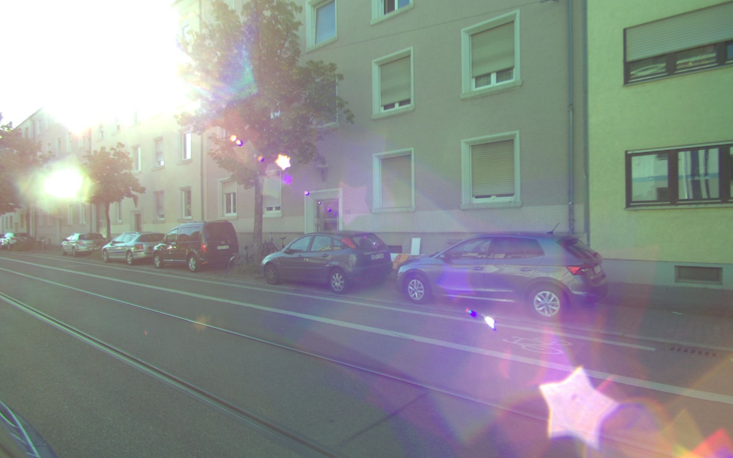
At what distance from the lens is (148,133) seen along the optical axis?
25.4 m

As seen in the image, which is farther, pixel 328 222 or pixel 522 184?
pixel 328 222

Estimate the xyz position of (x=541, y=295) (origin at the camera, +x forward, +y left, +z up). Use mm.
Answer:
(7144, -2946, -1091)

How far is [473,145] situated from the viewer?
39.2 ft

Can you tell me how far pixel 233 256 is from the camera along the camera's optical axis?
13.5 meters

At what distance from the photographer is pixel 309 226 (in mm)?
16219

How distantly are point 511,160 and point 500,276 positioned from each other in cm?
493

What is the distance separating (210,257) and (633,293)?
12601 millimetres

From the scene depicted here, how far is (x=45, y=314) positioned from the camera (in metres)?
7.52

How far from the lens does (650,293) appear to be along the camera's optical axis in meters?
8.87

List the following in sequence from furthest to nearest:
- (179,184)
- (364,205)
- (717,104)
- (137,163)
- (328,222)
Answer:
(137,163) > (179,184) > (328,222) > (364,205) > (717,104)

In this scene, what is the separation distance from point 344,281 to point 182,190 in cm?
1667

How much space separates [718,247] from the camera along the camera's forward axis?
862 cm

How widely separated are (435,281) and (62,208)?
136 feet

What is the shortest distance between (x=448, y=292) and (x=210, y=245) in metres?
9.78

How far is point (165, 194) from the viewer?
78.7ft

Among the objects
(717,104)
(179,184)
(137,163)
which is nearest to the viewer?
(717,104)

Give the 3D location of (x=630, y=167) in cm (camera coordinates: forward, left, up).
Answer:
(955, -592, 135)

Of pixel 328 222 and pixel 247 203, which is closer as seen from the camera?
pixel 328 222

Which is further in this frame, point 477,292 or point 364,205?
point 364,205

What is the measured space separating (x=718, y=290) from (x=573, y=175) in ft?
11.7

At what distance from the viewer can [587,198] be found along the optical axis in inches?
397

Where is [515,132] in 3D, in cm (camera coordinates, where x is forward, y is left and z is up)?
(1112, -394, 249)
